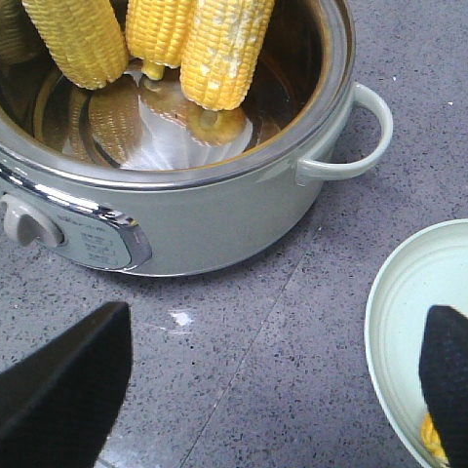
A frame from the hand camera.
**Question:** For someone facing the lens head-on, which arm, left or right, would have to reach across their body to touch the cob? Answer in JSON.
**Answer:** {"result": "left"}

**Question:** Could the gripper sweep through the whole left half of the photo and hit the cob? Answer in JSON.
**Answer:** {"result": "yes"}

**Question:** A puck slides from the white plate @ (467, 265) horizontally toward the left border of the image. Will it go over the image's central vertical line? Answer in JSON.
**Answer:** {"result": "yes"}

